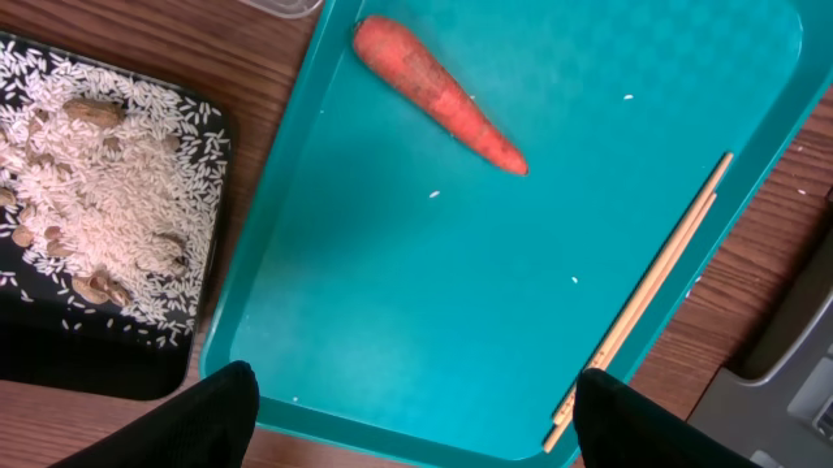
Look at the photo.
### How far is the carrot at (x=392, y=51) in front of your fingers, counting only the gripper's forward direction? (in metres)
about 0.167 metres

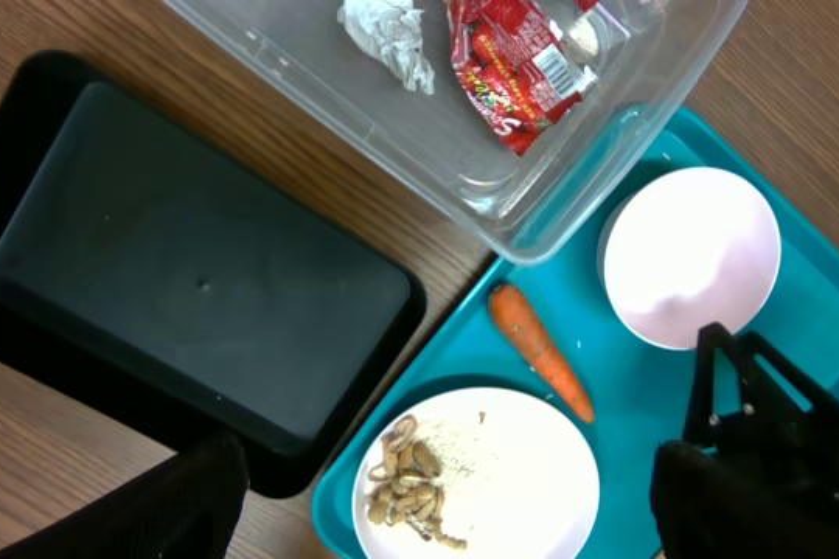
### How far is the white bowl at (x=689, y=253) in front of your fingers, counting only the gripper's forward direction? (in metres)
about 0.269 metres

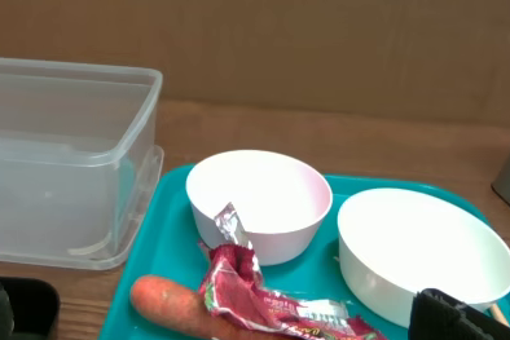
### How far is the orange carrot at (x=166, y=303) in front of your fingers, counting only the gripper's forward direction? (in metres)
about 0.128 metres

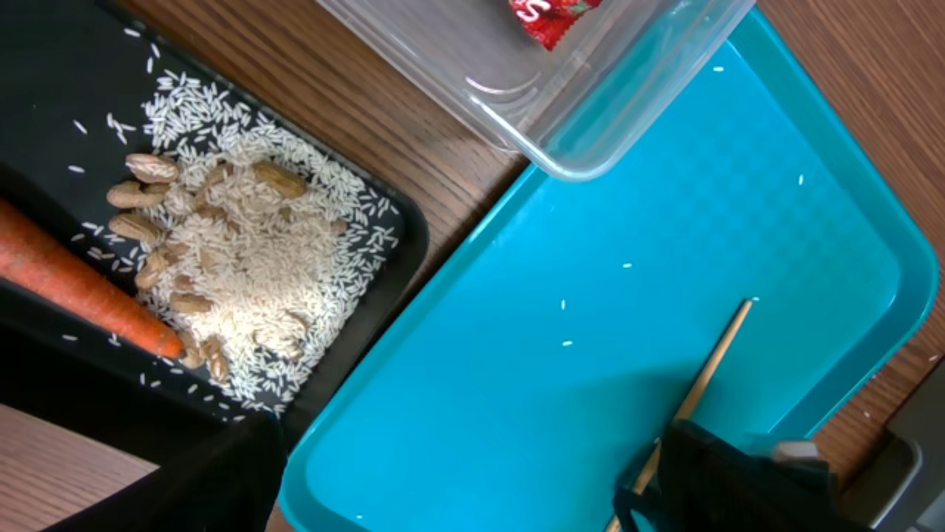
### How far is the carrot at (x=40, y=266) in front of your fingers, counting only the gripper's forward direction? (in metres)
about 0.130 metres

